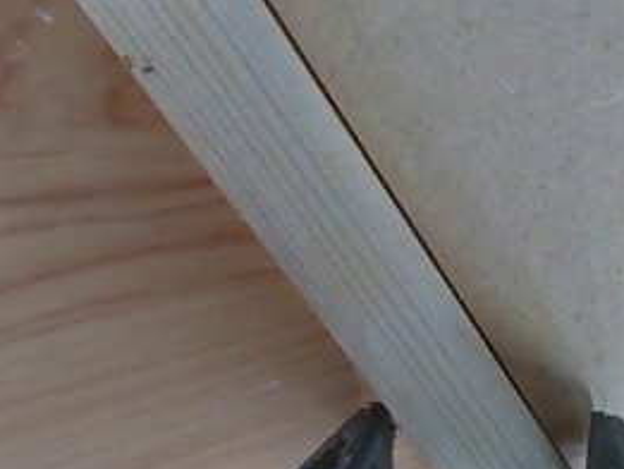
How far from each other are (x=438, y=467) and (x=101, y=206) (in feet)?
0.201

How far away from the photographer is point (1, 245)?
133mm

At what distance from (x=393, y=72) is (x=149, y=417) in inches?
2.29

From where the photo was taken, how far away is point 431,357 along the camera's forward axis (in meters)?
0.144

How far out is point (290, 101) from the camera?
127 millimetres

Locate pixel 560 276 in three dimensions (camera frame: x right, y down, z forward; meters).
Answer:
(0.036, 0.006, 0.147)

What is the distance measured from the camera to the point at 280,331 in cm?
14.5

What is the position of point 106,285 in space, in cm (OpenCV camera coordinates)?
(-2.5, 0.7, 13.8)

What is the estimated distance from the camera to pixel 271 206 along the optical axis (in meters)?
0.131

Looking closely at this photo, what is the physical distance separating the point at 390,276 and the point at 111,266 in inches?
1.40

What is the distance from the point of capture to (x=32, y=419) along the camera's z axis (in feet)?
0.472

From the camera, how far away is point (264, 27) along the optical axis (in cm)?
12.3

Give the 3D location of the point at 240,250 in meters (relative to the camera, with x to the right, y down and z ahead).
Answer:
(-0.009, 0.002, 0.139)

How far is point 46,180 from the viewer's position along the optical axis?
5.15 inches

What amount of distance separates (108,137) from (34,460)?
47 mm

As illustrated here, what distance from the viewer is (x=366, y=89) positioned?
132 mm
